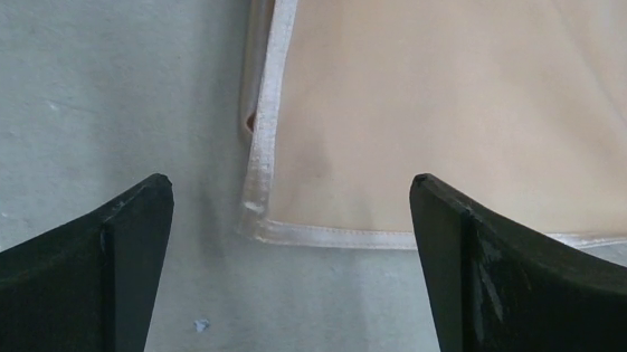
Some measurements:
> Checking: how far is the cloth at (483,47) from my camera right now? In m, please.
0.218 meters from the camera.
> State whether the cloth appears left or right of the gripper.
Right for the cloth.
